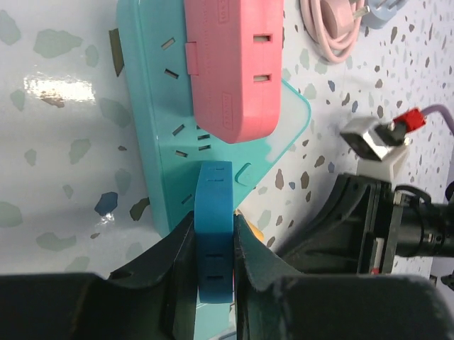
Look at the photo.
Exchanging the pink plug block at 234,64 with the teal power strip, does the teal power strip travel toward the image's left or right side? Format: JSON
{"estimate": "right"}
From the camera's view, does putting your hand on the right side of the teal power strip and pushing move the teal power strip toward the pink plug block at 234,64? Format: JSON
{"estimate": "no"}
